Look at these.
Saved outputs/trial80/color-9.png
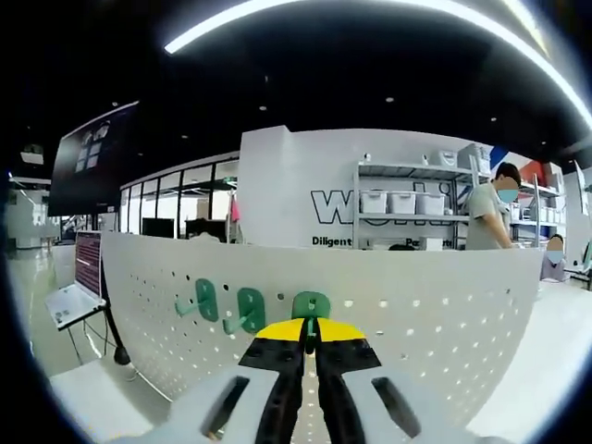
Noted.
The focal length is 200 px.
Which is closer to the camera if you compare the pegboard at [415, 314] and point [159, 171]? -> the pegboard at [415, 314]
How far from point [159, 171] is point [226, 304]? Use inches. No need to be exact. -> 232 in
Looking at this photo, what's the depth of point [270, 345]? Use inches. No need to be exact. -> 3 in
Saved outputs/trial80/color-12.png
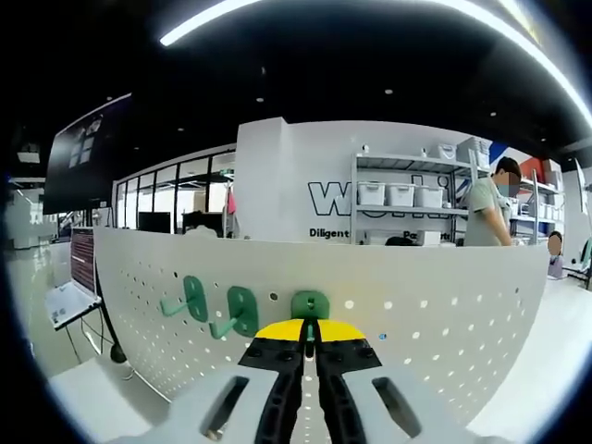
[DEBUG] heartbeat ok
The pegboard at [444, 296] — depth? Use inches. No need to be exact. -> 4 in
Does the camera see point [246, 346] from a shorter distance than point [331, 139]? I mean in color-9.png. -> yes
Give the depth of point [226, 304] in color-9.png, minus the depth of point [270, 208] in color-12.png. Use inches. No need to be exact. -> -95 in
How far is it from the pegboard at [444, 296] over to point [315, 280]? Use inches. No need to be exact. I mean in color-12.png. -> 4 in
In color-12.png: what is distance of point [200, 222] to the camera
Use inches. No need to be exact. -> 113 in
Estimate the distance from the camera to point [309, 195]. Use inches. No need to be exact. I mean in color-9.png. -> 105 in
